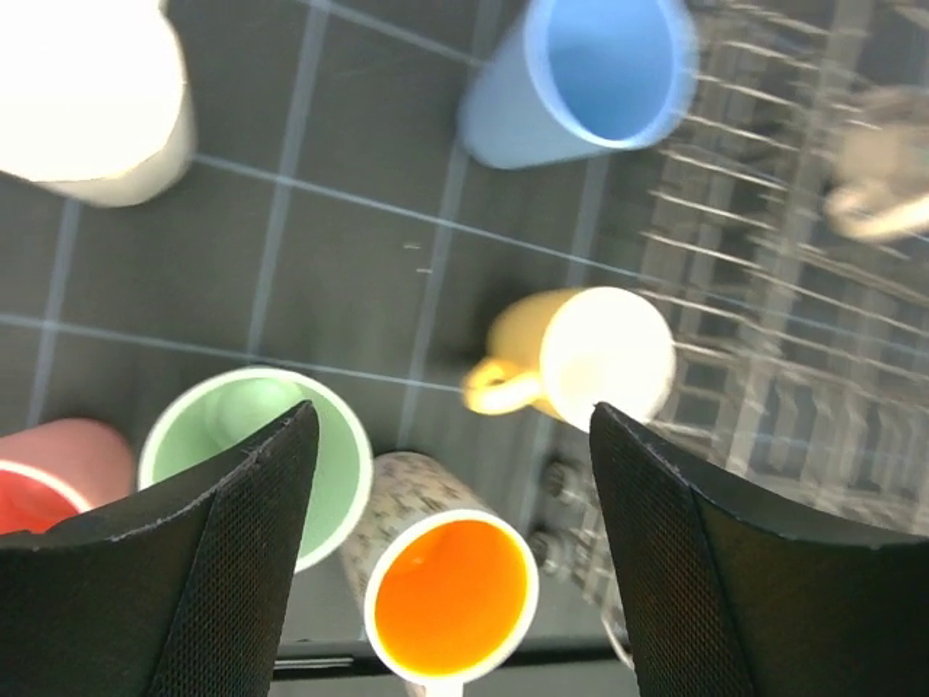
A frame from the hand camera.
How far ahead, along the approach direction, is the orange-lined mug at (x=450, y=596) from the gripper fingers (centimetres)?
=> 2.2
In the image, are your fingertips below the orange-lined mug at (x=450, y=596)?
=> no
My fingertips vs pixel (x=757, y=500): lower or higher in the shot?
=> higher
